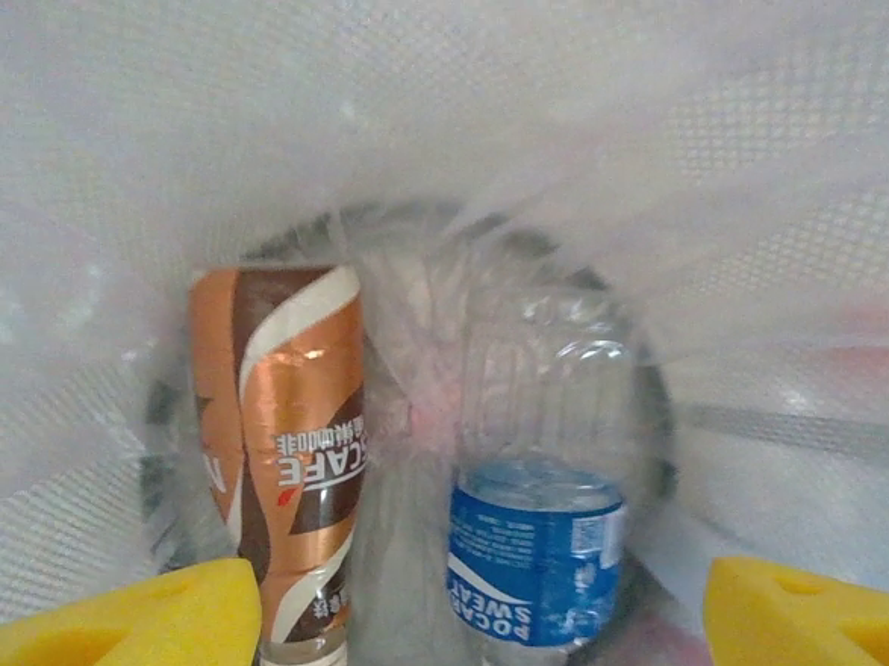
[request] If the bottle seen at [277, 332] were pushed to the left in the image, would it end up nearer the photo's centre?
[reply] no
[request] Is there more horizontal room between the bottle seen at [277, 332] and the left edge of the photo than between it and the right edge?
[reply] no
